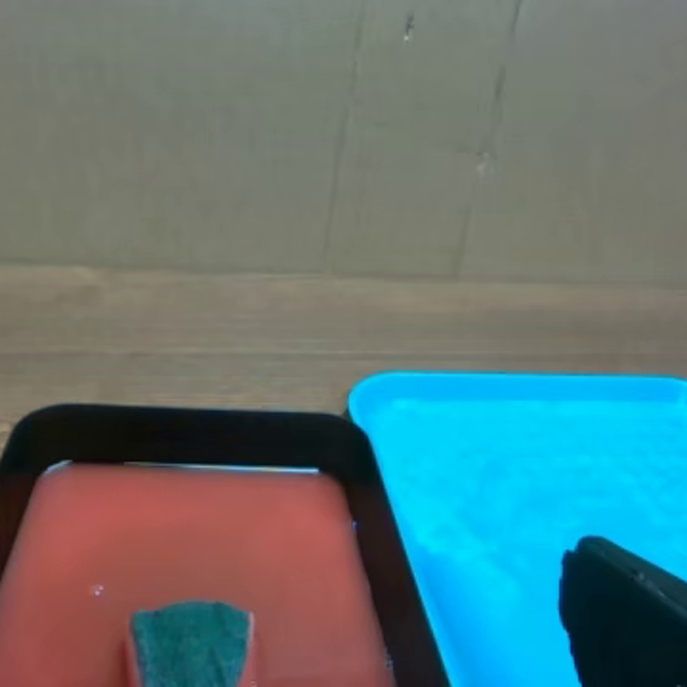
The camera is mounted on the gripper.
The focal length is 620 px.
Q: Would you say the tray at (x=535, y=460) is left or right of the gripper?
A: right
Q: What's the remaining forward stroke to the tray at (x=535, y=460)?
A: 9.7 inches
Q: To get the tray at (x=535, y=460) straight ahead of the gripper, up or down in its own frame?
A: down
